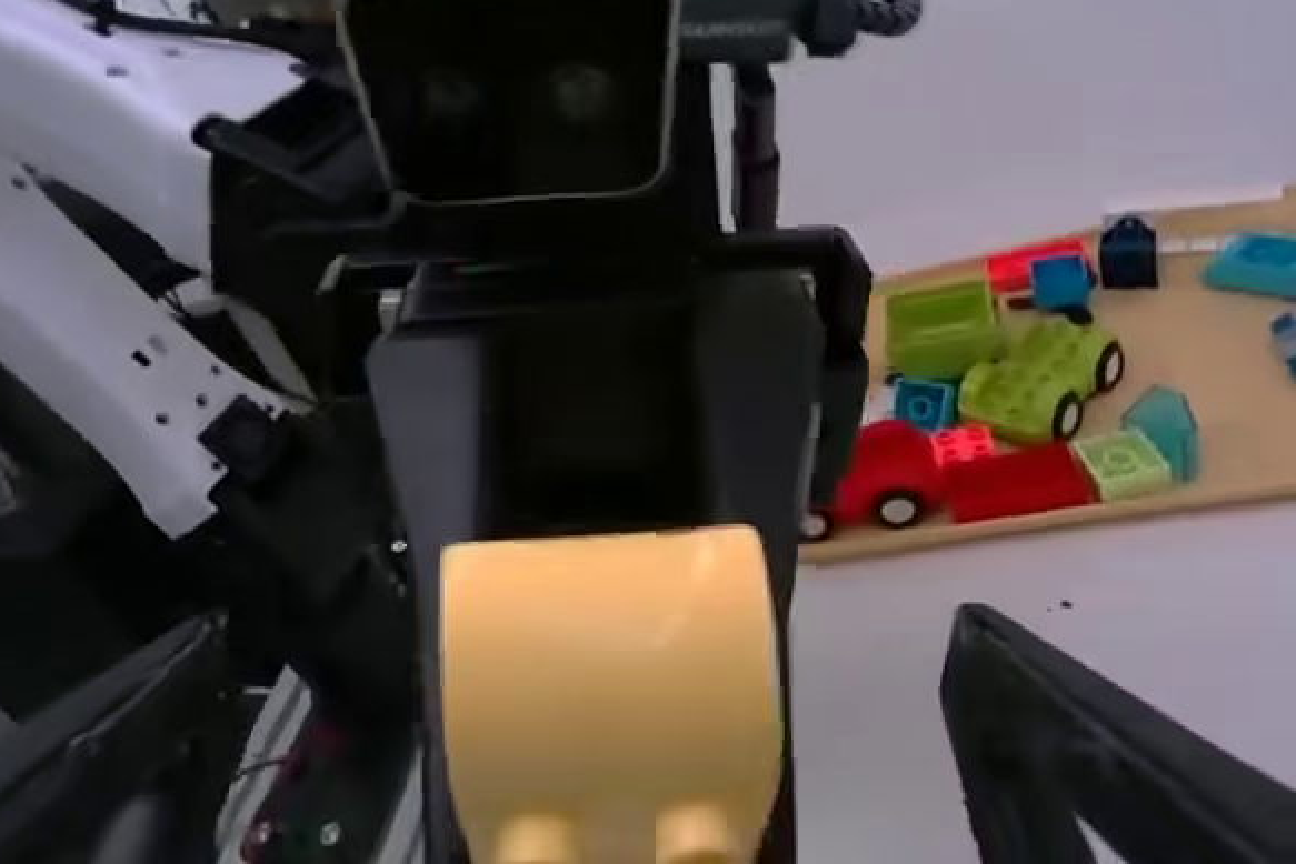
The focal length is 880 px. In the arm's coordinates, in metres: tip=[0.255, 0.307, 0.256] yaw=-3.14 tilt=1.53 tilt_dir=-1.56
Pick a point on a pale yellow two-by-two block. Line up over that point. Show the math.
Pale yellow two-by-two block: at (612, 696)
Where the gripper would land: (593, 660)
Error right in the image: about 0.004 m
Error up in the image: about -0.011 m
Image right, in the arm's axes = (cos(yaw), sin(yaw)) = (cos(-3.14), sin(-3.14)) = (-1.000, -0.002)
Image up, in the arm's axes = (-sin(yaw), cos(yaw)) = (0.002, -1.000)
Move = error right * image right + error up * image up = 0.004 * (-1.000, -0.002) + (-0.011) * (0.002, -1.000) = (-0.004, 0.011) m
Goal = tip + move = (0.255, 0.307) + (-0.004, 0.011) = (0.251, 0.318) m
Length of the move = sqrt((-0.004)^2 + 0.011^2) = 0.012 m
Lined up to begin with (within 0.02 m)? 0.012 < 0.02, so yes
